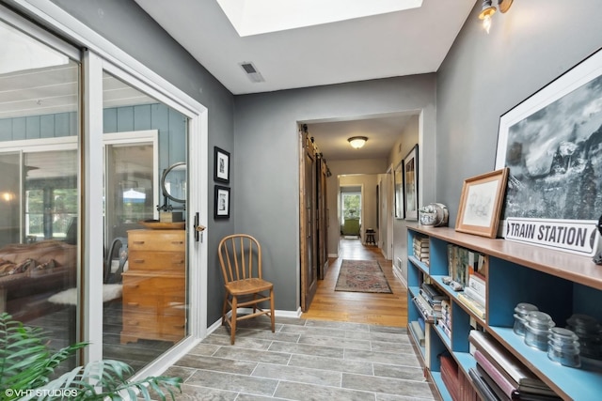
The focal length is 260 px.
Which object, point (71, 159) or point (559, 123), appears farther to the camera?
point (71, 159)

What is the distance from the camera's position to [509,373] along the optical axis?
84 cm

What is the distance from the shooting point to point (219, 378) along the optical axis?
1.81 m

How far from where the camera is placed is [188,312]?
2309mm

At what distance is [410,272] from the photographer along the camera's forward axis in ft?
7.69

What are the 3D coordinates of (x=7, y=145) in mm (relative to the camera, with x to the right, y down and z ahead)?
(-1260, -239, 1119)

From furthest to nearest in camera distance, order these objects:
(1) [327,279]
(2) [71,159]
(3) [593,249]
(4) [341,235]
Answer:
(4) [341,235]
(1) [327,279]
(2) [71,159]
(3) [593,249]

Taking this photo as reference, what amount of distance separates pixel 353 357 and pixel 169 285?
1.59 m

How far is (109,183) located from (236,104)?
1.80m

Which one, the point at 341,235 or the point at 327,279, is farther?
the point at 341,235

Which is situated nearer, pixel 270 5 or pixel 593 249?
pixel 593 249

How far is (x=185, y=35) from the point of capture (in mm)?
1966

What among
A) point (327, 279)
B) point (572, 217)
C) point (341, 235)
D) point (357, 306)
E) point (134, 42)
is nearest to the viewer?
point (572, 217)

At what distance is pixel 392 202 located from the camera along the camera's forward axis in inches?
212

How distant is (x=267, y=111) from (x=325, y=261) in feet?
10.9

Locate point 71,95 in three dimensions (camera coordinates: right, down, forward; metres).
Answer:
(-1.20, -0.55, 1.37)

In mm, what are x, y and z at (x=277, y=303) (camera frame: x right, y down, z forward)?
(-258, 1156, 2908)

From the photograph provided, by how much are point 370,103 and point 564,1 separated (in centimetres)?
176

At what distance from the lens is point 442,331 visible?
1521 mm

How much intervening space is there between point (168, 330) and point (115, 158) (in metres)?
1.41

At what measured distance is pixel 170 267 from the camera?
2.16 metres

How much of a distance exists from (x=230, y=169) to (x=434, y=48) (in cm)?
223

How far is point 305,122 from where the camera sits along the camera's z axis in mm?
2914
